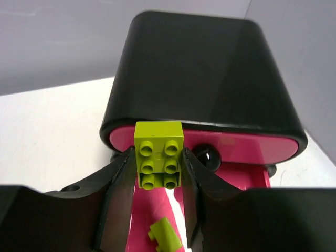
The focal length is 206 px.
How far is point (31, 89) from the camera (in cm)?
45.1
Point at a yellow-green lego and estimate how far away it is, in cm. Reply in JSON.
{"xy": [159, 152], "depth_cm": 13.7}
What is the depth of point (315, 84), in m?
0.38
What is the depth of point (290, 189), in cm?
3.4
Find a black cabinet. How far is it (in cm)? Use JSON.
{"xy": [194, 68], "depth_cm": 21.5}
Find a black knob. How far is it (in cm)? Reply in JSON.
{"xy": [206, 157], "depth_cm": 18.1}
